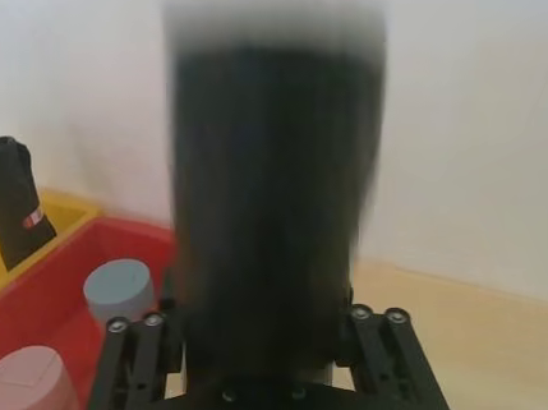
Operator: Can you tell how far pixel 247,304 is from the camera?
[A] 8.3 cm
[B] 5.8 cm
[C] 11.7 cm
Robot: [C]
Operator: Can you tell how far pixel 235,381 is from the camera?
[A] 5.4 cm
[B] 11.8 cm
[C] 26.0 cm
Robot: [B]
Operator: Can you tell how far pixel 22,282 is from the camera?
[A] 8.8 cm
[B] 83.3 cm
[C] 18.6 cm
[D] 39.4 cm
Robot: [D]
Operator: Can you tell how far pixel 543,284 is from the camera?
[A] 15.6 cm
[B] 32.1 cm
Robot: [B]
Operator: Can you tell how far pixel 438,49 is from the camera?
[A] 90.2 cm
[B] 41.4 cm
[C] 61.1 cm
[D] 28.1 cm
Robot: [D]
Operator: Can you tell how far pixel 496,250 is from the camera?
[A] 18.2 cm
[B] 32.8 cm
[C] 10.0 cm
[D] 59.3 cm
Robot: [B]
